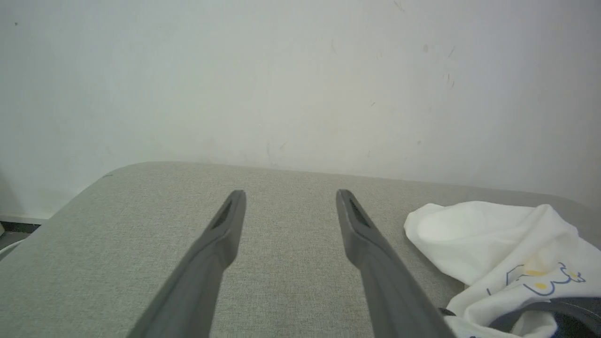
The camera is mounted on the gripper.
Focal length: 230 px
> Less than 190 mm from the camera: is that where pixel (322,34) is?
no
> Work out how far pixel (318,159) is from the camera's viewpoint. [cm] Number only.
60.5
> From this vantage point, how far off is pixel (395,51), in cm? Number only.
48.3
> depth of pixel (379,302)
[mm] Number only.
62
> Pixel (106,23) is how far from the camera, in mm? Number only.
426
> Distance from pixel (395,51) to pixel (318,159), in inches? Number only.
11.9
